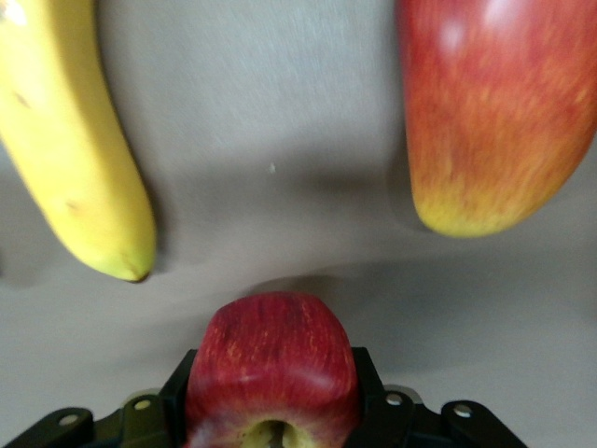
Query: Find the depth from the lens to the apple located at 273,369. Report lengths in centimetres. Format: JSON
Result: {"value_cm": 11.7}
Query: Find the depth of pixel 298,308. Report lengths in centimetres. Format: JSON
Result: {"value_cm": 14.4}
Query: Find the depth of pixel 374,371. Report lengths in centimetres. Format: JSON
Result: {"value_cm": 13.2}
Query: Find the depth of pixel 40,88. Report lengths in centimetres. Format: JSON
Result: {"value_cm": 12.2}
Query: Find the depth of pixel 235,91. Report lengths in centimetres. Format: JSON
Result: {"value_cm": 15.2}
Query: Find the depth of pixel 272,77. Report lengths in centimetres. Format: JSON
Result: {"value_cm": 15.0}
